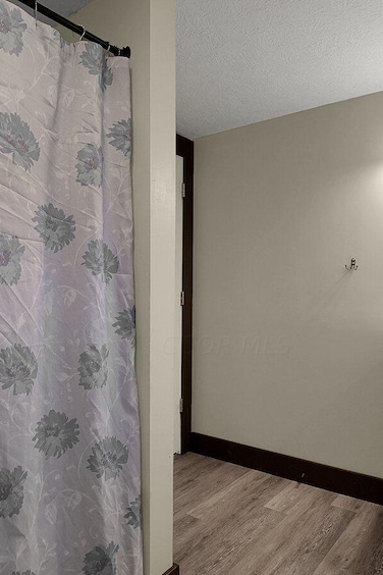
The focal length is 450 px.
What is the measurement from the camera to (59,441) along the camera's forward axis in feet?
4.91

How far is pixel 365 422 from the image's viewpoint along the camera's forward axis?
2.62 m

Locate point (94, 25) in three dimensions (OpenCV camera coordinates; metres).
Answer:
(-0.38, -1.02, 2.00)

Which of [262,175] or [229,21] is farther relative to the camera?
[262,175]

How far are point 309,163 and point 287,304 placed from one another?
0.90 m

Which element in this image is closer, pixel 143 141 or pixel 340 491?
pixel 143 141

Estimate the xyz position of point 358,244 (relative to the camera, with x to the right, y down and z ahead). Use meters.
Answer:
(1.01, -0.25, 2.73)

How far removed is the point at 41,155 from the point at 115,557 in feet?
4.53

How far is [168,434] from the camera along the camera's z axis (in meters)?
1.77

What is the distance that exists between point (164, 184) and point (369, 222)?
146cm

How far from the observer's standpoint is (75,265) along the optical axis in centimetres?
159

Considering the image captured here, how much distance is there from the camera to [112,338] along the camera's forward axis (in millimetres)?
1667

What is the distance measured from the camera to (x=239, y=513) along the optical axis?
246 cm

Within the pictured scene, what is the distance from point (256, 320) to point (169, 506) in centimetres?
165

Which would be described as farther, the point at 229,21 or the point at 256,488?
the point at 256,488

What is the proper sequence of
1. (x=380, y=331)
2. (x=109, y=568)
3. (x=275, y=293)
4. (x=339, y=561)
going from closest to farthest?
(x=109, y=568) < (x=339, y=561) < (x=380, y=331) < (x=275, y=293)

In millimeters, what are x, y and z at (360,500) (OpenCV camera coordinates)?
(1036, 1304, 2573)

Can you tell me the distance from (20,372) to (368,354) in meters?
2.02

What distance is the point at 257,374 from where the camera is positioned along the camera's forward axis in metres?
3.14

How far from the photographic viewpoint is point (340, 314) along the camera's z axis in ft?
9.11

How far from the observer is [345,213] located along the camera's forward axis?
2792 mm

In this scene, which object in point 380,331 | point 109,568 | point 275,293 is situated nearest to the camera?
point 109,568

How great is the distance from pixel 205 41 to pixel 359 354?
6.10ft
